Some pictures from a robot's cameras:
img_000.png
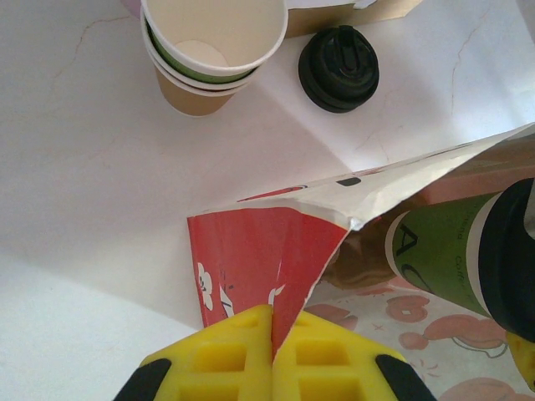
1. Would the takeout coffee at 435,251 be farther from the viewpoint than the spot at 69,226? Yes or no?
No.
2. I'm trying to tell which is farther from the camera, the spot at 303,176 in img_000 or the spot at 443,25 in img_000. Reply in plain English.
Of the spot at 303,176 in img_000 and the spot at 443,25 in img_000, the one sitting further away is the spot at 443,25 in img_000.
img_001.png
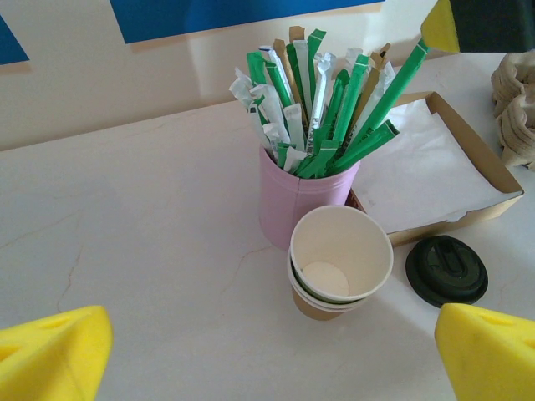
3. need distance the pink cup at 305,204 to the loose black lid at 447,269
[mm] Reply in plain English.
From the pink cup at 305,204 to the loose black lid at 447,269 it is 194 mm.
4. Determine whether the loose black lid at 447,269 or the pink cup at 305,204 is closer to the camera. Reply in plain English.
Measured from the camera, the closer of the loose black lid at 447,269 and the pink cup at 305,204 is the pink cup.
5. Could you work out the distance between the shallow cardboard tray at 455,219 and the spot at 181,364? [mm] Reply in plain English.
The vector from the shallow cardboard tray at 455,219 to the spot at 181,364 has a length of 358 mm.
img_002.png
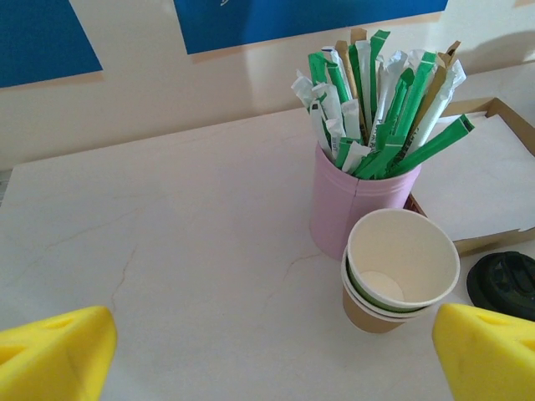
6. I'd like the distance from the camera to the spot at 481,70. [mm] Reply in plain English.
From the viewpoint of this photo, the spot at 481,70 is 638 mm away.
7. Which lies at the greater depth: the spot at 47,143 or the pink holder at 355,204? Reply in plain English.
In this photo, of the spot at 47,143 and the pink holder at 355,204, the more distant one is the spot at 47,143.
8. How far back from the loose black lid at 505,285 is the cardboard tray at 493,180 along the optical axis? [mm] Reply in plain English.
How much farther the cardboard tray at 493,180 is than the loose black lid at 505,285 from the camera: 93 mm.
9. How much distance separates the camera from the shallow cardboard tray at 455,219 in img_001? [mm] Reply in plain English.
The z-distance from the camera to the shallow cardboard tray at 455,219 in img_001 is 396 mm.
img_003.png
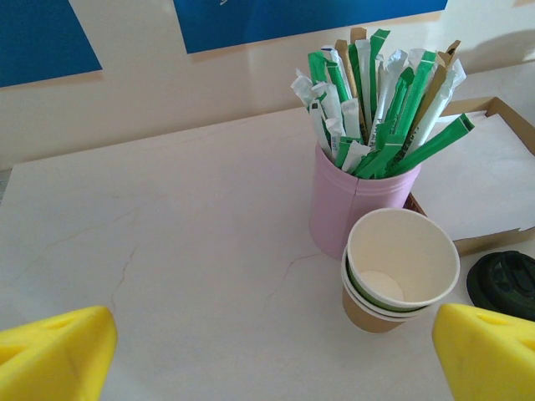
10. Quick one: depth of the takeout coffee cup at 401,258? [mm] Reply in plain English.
The camera sees the takeout coffee cup at 401,258 at a depth of 322 mm.
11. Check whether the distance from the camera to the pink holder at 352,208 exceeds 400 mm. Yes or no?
No.
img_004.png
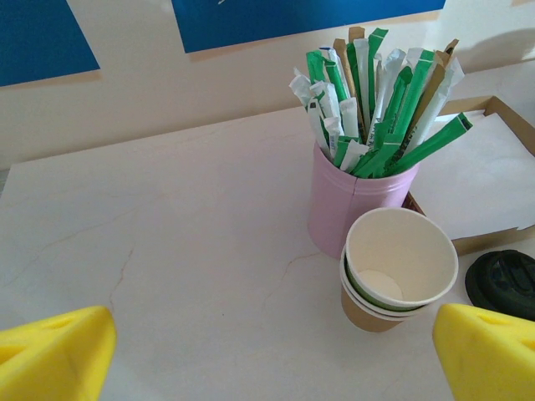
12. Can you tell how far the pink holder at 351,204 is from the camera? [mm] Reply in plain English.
From the viewpoint of this photo, the pink holder at 351,204 is 317 mm away.
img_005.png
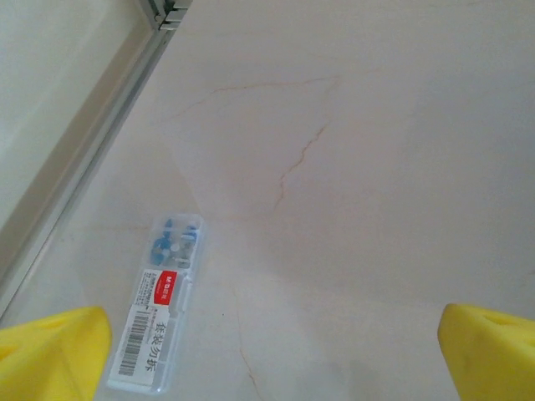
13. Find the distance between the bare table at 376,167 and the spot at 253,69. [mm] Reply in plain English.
Taking depth into account, the bare table at 376,167 and the spot at 253,69 are 174 mm apart.
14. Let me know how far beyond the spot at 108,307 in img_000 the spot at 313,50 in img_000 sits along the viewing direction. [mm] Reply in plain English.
The extra depth of the spot at 313,50 in img_000 over the spot at 108,307 in img_000 is 60 mm.
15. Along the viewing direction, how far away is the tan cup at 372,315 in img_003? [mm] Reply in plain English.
Measured from the camera, the tan cup at 372,315 in img_003 is 283 mm away.
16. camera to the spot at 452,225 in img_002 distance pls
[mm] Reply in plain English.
The spot at 452,225 in img_002 is at a depth of 400 mm.
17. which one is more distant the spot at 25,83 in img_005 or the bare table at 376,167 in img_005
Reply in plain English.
Measured from the camera, the farther of the spot at 25,83 in img_005 and the bare table at 376,167 in img_005 is the spot at 25,83 in img_005.
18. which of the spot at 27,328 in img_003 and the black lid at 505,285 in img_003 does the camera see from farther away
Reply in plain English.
Comparing the spot at 27,328 in img_003 with the black lid at 505,285 in img_003, the object at greater depth is the black lid at 505,285 in img_003.
